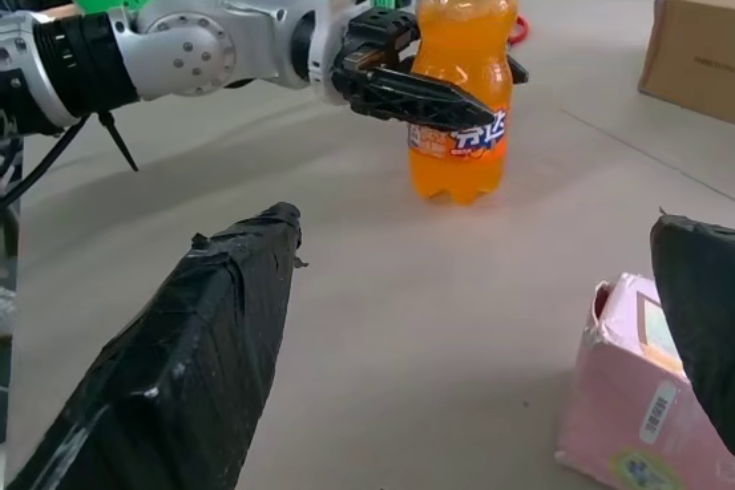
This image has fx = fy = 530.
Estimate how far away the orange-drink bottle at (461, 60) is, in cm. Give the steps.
Physical size ≈ 5.0 cm
Endpoints: (417, 58), (507, 64)
Size in the image = √((507 - 417)² + (64 - 58)²) = 90 px
Depth = focal length × physical size / size in the image = 530 × 5.0 / 90 = 29.4 cm
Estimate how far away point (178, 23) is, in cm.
31.0
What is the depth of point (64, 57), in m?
0.30
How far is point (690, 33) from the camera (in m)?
0.42
